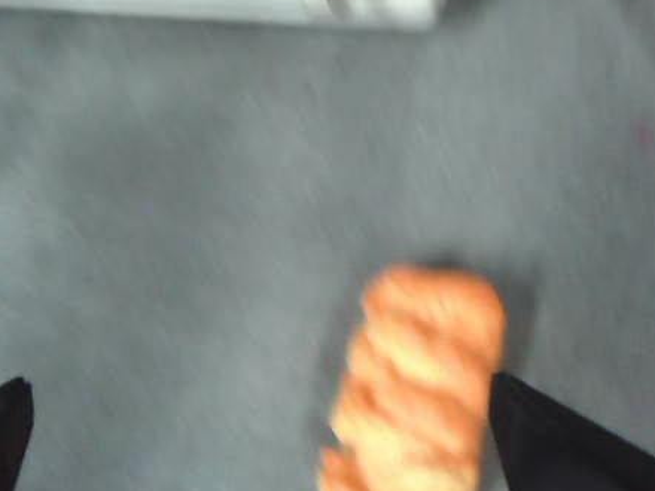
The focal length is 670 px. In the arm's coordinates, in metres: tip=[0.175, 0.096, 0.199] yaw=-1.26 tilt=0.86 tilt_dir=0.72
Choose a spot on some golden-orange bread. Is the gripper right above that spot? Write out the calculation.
Golden-orange bread: pixel (416, 406)
Spot straight below the gripper: (424, 459)
Gap right in the image: about -0.001 m
Gap up in the image: about 0.019 m
Image right, in the arm's axes = (cos(yaw), sin(yaw)) = (cos(-1.26), sin(-1.26)) = (0.306, -0.952)
Image up, in the arm's axes = (-sin(yaw), cos(yaw)) = (0.952, 0.306)
Move = gap right * image right + gap up * image up = -0.001 * (0.306, -0.952) + 0.019 * (0.952, 0.306) = (0.018, 0.007) m
Target = tip + move = (0.175, 0.096) + (0.018, 0.007) = (0.193, 0.103) m
Distance to move = sqrt(0.018^2 + 0.007^2) = 0.019 m
Lined up (within 0.02 m)? 0.019 < 0.02, so yes
